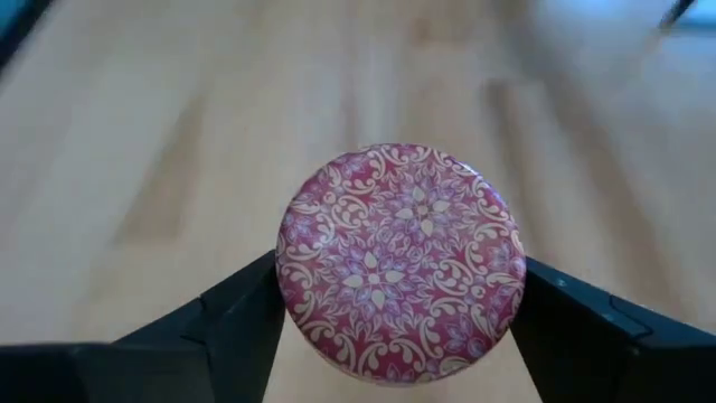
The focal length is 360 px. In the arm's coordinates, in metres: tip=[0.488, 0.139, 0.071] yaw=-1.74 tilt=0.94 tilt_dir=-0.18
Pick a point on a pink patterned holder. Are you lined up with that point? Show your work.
Pink patterned holder: at (401, 263)
Going straight down, the gripper lands at: (401, 265)
Offset right in the image ≈ -0.003 m
Offset up in the image ≈ -0.010 m
Image right, in the arm's axes = (cos(yaw), sin(yaw)) = (cos(-1.74), sin(-1.74)) = (-0.168, -0.986)
Image up, in the arm's axes = (-sin(yaw), cos(yaw)) = (0.986, -0.168)
Move = offset right · image right + offset up · image up = -0.003 · (-0.168, -0.986) + (-0.010) · (0.986, -0.168) = (-0.009, 0.005) m
Target = tip + move = (0.488, 0.139) + (-0.009, 0.005) = (0.479, 0.144) m
Distance to move = √((-0.009)² + 0.005²) = 0.010 m
Lined up (within 0.02 m)? 0.010 < 0.02, so yes
